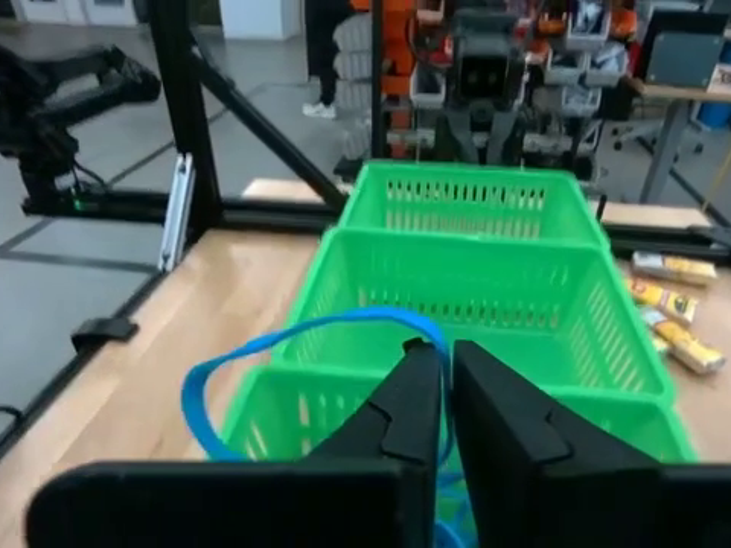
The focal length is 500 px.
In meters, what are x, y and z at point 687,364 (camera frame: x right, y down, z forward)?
(0.311, 0.088, 0.452)

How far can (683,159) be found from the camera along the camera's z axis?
3076 mm

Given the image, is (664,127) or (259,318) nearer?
(259,318)

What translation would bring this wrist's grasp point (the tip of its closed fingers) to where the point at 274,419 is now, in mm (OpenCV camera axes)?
(-52, 38, 84)

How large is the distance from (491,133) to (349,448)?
40.4 centimetres

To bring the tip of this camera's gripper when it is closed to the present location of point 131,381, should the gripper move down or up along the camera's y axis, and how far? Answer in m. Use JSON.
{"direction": "down", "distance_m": 0.078}

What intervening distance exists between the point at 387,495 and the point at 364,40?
2.49 m

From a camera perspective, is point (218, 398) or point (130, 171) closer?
point (218, 398)

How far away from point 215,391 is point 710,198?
3012mm

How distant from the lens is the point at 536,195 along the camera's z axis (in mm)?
350

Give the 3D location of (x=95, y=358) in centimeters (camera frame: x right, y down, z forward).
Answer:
(-25.7, 8.1, 48.1)

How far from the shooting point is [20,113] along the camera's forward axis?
25.45 inches

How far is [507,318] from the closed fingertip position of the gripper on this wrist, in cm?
19.1

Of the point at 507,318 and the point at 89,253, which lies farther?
the point at 89,253

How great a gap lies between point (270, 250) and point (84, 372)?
257 millimetres

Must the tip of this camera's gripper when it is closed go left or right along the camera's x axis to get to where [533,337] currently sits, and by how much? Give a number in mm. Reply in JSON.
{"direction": "right", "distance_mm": 82}

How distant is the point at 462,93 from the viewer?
0.45 meters

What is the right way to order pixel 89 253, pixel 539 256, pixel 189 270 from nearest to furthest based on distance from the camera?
pixel 539 256 → pixel 189 270 → pixel 89 253

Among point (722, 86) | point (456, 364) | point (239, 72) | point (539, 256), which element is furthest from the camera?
point (239, 72)

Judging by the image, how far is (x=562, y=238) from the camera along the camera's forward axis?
1.039ft

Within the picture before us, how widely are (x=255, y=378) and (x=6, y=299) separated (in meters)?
2.23

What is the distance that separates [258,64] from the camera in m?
4.81

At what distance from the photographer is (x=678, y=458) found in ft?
0.50

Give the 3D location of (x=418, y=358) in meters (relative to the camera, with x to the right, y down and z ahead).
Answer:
(0.010, 0.016, 0.094)

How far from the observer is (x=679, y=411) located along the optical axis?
411 mm

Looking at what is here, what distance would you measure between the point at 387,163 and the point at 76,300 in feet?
6.40

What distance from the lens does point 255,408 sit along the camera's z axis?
0.589ft
